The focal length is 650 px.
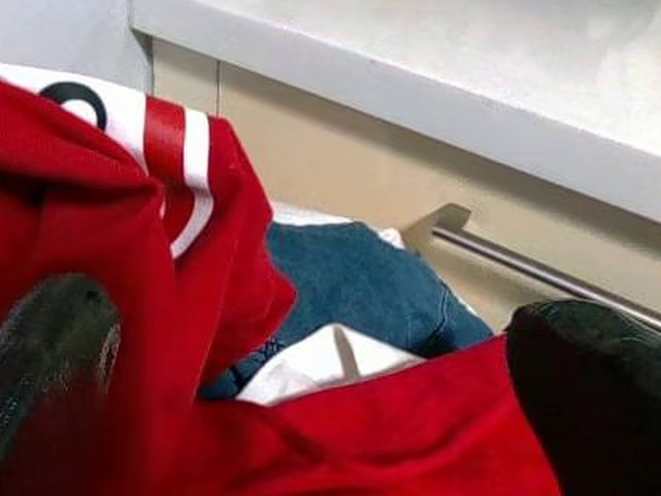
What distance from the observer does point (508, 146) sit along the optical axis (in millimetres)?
371

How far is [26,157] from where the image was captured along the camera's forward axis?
0.434 ft

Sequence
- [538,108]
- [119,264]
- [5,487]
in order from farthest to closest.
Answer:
[538,108]
[119,264]
[5,487]

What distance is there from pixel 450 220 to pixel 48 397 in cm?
36.8

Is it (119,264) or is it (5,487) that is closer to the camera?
(5,487)

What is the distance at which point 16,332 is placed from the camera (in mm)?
72

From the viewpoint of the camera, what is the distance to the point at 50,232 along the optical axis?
5.28 inches

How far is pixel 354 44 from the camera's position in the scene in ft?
1.31

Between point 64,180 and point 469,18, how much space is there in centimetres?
37.8

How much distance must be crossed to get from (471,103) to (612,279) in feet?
0.41

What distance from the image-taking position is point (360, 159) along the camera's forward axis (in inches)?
17.12

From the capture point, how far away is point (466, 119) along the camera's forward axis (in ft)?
1.23

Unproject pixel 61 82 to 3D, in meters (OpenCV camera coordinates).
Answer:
(-0.061, -0.038, 0.143)

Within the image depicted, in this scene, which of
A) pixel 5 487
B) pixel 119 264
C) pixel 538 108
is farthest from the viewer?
pixel 538 108

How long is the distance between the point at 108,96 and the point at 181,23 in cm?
31.4

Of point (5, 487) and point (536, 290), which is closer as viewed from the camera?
point (5, 487)

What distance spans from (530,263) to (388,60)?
0.14 m

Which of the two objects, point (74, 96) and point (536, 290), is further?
point (536, 290)

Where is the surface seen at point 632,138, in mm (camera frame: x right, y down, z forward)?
(151, -55, 345)

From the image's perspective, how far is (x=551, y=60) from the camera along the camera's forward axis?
0.41 m

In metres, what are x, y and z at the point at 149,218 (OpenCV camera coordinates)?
(-0.039, -0.006, 0.138)

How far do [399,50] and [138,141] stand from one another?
280 millimetres

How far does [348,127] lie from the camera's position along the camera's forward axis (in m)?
0.43
